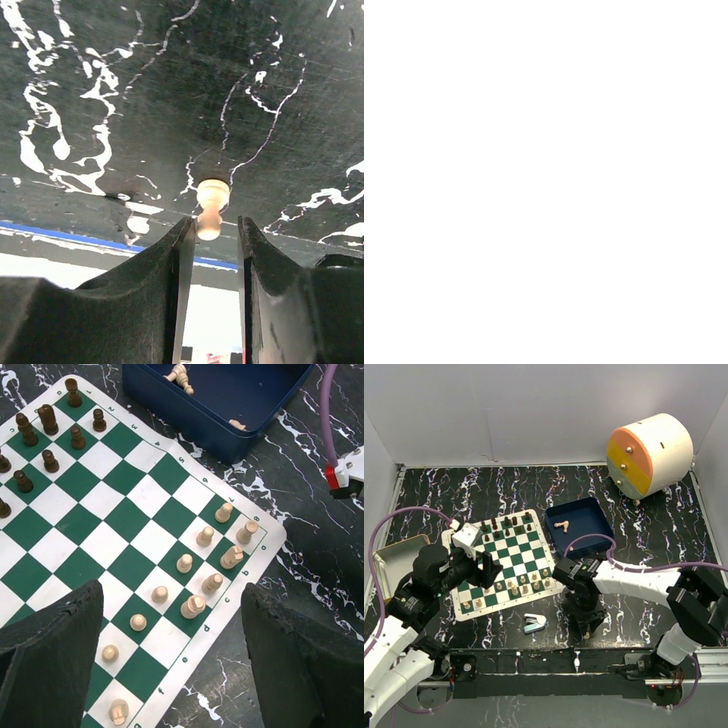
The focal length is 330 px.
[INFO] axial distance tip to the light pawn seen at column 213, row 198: 1.5cm
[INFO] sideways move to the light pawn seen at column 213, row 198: left: 0.1cm
